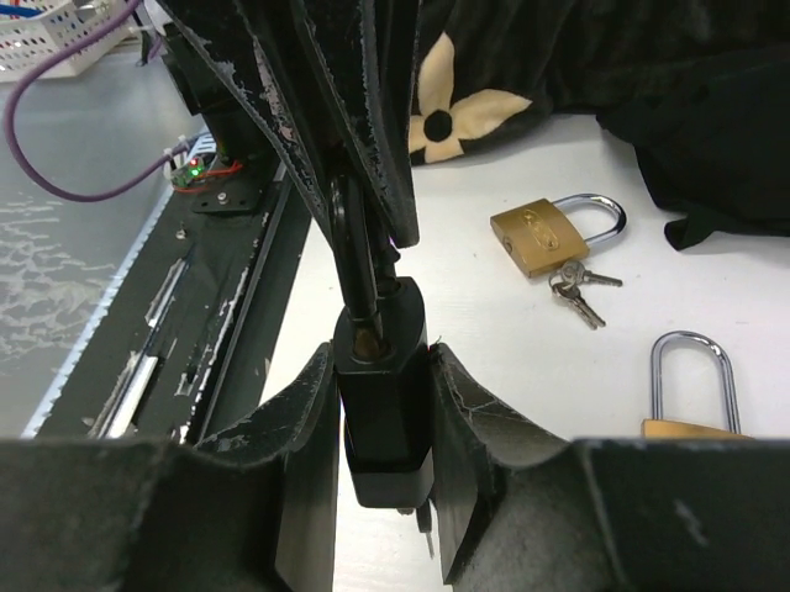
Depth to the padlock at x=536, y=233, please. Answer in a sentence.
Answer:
The range from the camera to the padlock at x=536, y=233 is 37.1cm.
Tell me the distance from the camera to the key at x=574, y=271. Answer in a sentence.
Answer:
The range from the camera to the key at x=574, y=271 is 35.6cm.
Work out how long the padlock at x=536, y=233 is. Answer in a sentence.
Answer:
In the real world, the longest dimension of the padlock at x=536, y=233 is about 10.0cm.
